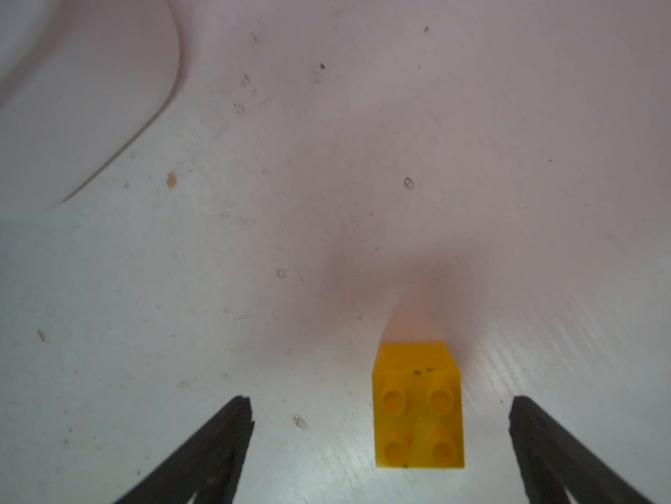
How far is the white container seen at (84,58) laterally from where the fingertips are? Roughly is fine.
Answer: 106 millimeters left
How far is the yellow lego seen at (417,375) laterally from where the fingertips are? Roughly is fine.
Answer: 15 millimeters right
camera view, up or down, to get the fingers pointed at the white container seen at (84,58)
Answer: up
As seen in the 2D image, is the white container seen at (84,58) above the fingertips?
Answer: yes
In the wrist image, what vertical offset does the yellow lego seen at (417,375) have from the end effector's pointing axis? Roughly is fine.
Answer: 5 millimeters up
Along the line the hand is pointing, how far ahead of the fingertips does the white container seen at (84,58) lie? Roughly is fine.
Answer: 62 millimeters
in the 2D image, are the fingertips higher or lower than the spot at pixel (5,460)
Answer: higher
